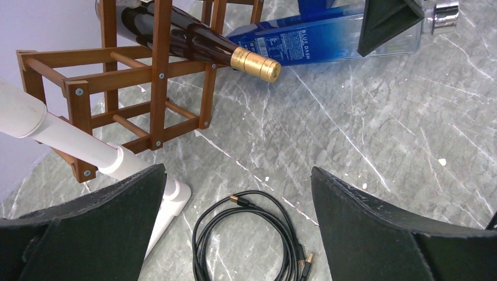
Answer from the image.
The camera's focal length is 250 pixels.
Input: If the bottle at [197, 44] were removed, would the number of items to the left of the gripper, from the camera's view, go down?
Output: yes
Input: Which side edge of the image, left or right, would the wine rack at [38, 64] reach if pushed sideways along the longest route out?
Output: right
